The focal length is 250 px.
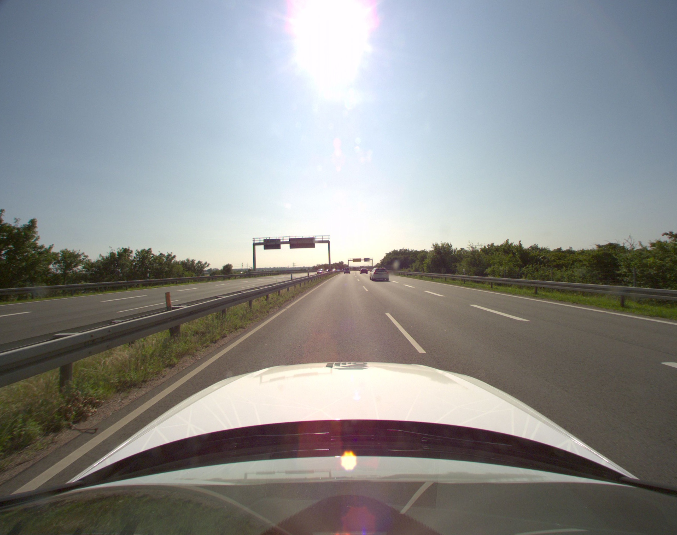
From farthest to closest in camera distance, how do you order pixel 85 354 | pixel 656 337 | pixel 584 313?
pixel 584 313 > pixel 656 337 > pixel 85 354

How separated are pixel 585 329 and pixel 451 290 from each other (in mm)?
11592

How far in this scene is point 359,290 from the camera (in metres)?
17.4

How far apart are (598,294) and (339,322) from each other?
1234cm

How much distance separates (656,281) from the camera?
1010 cm

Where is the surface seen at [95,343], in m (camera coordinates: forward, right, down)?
(3.13, -3.07, 0.95)

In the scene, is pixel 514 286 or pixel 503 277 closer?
pixel 514 286

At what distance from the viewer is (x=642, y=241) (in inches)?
419

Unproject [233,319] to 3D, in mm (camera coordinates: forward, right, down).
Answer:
(6670, -2898, 1387)

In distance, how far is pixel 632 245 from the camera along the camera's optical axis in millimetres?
13041

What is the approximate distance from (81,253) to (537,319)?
3082 cm

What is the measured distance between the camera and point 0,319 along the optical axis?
350 inches

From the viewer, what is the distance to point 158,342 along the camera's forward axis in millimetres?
4581

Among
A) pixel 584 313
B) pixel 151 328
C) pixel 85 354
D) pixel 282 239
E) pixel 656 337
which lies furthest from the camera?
pixel 282 239

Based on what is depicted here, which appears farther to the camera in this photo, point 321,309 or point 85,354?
point 321,309

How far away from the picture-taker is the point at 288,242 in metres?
51.3

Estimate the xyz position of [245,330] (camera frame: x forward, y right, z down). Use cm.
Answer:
(633, -245, 159)

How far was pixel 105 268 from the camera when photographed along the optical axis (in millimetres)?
23860

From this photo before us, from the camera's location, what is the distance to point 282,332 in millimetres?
6051

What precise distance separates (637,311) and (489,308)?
171 inches

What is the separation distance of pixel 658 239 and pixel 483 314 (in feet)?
29.5

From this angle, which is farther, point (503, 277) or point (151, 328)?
point (503, 277)

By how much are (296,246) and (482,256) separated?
36632 mm
